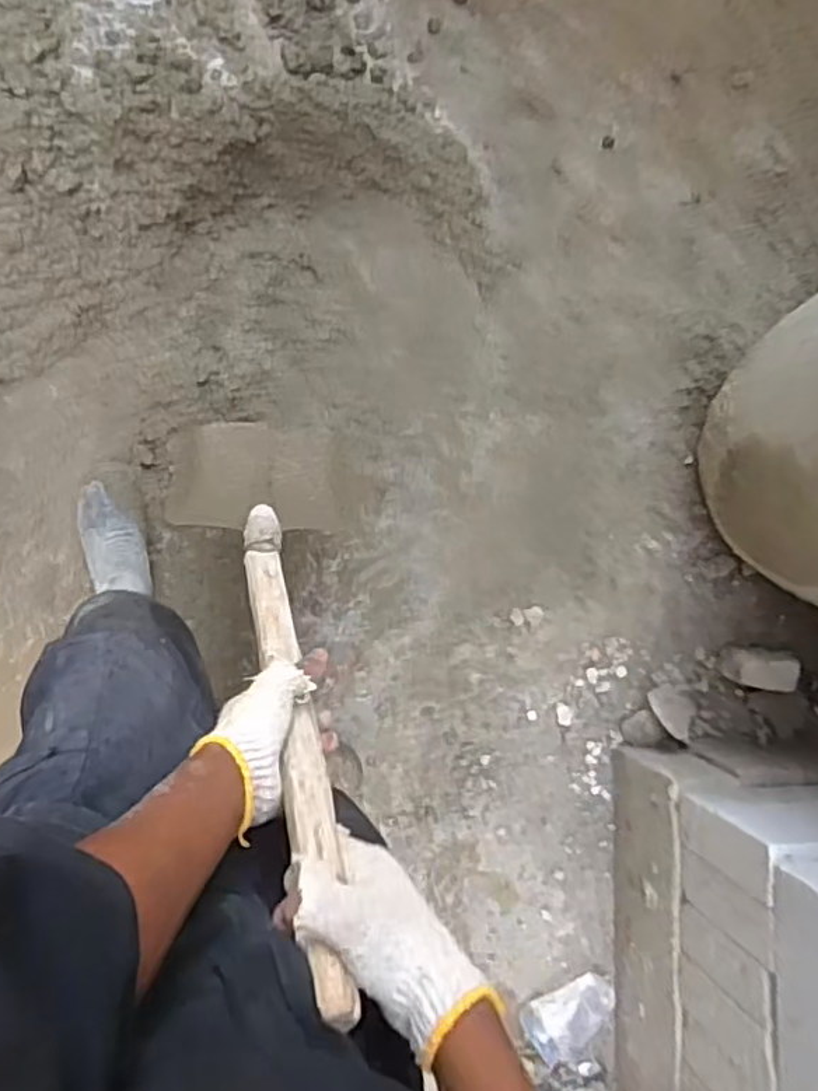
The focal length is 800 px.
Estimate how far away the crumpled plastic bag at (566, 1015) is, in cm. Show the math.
Edges: (579, 975), (579, 1071)
Actual size ≈ 15.7 cm
Apparent size = 1071 − 975 = 96 px
Depth = focal length × actual size / apparent size = 800 × 15.7 / 96 = 130.8 cm
